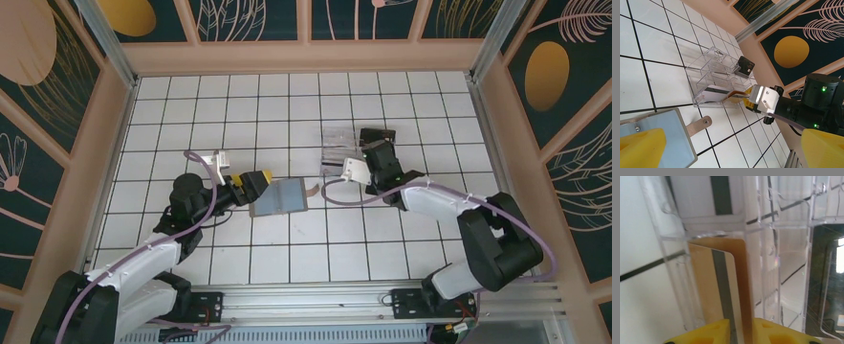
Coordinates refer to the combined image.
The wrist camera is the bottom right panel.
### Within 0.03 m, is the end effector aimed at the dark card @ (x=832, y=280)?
No

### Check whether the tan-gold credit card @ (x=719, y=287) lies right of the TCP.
No

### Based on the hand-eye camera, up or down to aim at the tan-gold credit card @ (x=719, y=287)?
Up

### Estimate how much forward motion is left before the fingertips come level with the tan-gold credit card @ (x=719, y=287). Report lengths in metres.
0.017 m

